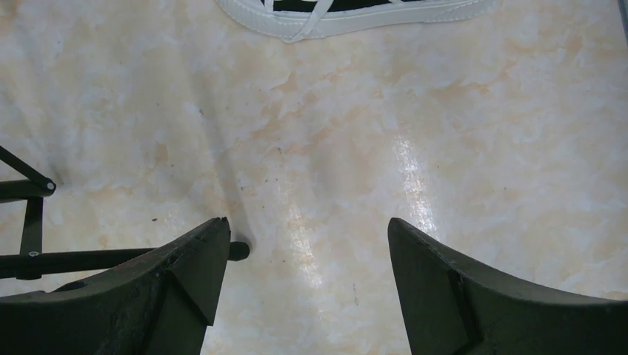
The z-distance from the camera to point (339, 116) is 30cm.
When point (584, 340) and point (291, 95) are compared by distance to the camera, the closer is point (584, 340).
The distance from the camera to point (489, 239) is 29cm.
